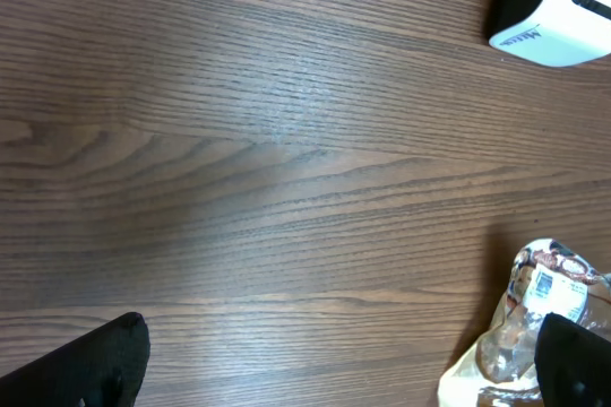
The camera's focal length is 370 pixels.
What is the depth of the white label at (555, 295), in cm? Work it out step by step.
Physical span ≈ 4.6 cm
Edge pixels: (529, 285), (584, 306)
Apparent span = √((584 − 529)² + (306 − 285)²) = 59 px
Depth = focal length × physical span / apparent span = 370 × 4.6 / 59 = 28.8 cm
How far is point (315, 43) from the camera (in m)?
0.259
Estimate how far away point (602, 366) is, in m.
0.069
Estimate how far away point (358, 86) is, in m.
0.276
